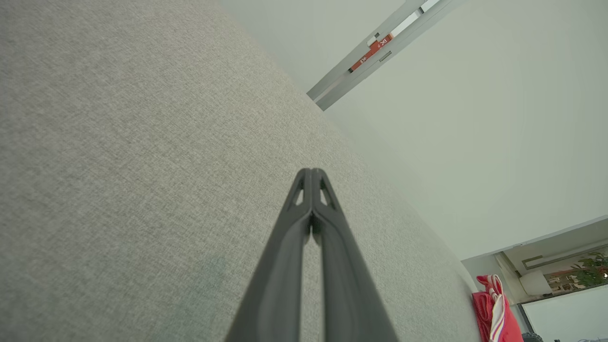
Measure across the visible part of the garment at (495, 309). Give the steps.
True size ≈ 6.2 cm
Opposite edges: (476, 316), (508, 306)
Size in the image = sqrt((508 - 476)^2 + (316 - 306)^2) = 34 px
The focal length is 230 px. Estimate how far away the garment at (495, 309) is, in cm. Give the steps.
Depth = focal length * true size / size in the image = 230 * 6.2 / 34 = 41.9 cm
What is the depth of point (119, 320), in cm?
10.8
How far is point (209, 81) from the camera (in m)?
0.227
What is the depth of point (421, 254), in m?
0.382
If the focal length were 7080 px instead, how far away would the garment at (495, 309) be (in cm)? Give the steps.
Depth = focal length * true size / size in the image = 7080 * 6.2 / 34 = 1291.1 cm
